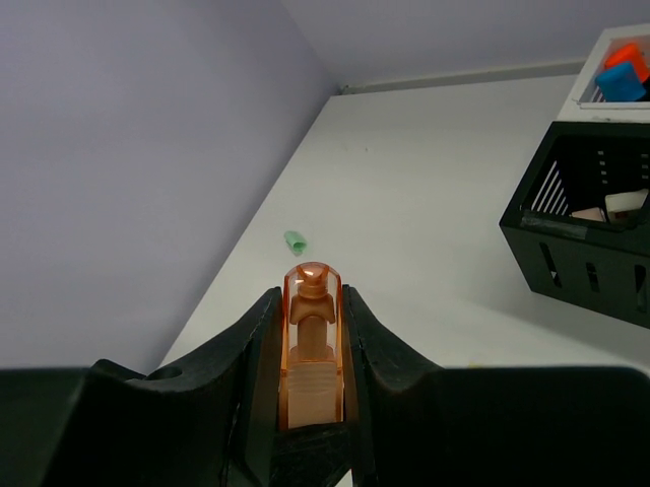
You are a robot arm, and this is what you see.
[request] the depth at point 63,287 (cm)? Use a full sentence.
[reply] Seen from the camera, point 63,287 lies at a depth of 58.9 centimetres.
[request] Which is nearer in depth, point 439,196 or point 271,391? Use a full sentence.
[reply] Depth-wise, of point 439,196 and point 271,391, the nearer is point 271,391.
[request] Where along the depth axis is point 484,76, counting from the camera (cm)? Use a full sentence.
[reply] The distance between the lens and point 484,76 is 62.0 centimetres.
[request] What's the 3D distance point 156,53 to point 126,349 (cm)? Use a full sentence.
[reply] A string stretched from point 156,53 to point 126,349 would measure 48.0 centimetres.
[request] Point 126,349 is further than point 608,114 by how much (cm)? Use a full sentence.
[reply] With point 608,114 set to zero depth, point 126,349 sits at 36.3 centimetres.
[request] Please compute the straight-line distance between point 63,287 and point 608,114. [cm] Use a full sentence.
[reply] Measured point to point, point 63,287 and point 608,114 are 69.1 centimetres apart.
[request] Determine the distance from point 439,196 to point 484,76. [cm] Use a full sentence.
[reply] The distance of point 439,196 from point 484,76 is about 23.9 centimetres.
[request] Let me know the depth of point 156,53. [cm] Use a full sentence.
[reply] Relative to the camera, point 156,53 sits at a depth of 60.7 centimetres.
